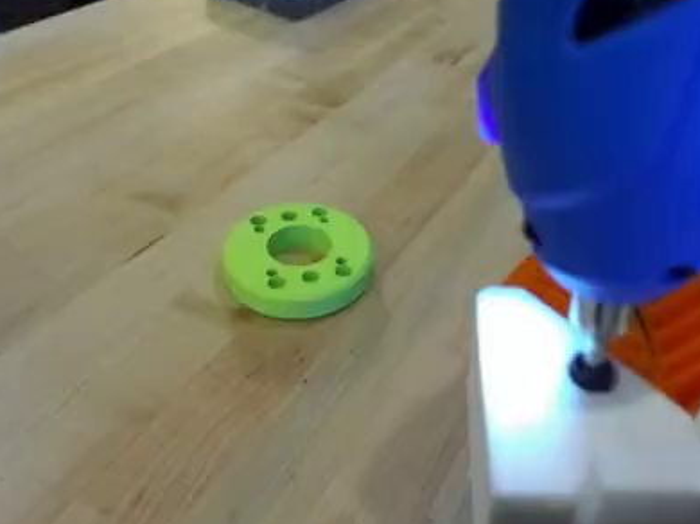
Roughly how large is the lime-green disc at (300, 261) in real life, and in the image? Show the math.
Real span ≈ 8.5 cm
Edges: (223, 261), (372, 261)
Span in pixels = 372 - 223 = 149 px
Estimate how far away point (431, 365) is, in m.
0.360
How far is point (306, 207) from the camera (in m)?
0.423
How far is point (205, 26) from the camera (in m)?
0.667
